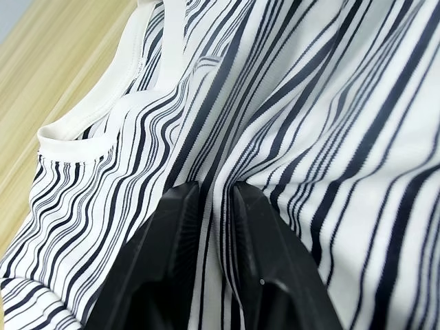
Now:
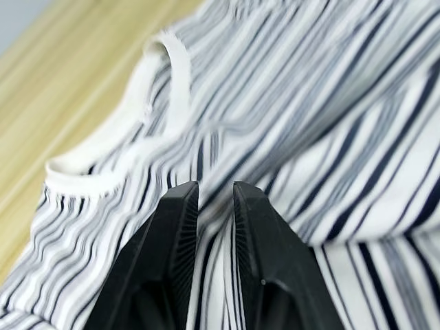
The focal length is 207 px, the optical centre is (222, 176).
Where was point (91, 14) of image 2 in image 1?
out of view
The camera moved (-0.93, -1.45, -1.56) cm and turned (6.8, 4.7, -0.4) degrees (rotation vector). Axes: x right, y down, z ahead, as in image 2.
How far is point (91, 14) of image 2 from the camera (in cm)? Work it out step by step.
Same point in image 1: out of view, so can't triangulate
Depth ≈ 35.8 cm
